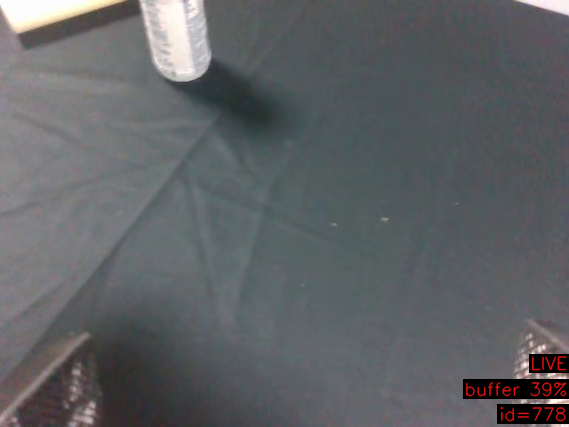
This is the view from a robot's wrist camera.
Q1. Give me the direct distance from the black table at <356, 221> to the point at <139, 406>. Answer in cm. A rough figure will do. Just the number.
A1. 20

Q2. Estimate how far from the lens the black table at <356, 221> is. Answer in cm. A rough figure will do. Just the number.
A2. 42

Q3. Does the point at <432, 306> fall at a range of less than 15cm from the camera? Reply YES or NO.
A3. NO

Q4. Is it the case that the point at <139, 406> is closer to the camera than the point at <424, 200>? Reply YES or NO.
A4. YES

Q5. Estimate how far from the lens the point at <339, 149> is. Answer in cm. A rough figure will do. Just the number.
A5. 46

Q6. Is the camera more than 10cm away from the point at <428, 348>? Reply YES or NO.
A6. YES

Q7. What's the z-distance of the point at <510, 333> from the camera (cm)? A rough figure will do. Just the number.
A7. 37

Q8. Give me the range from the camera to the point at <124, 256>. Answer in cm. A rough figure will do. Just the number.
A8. 40

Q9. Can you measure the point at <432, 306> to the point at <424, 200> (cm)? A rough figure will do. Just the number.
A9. 9

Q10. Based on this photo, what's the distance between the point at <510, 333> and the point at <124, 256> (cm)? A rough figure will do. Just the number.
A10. 28

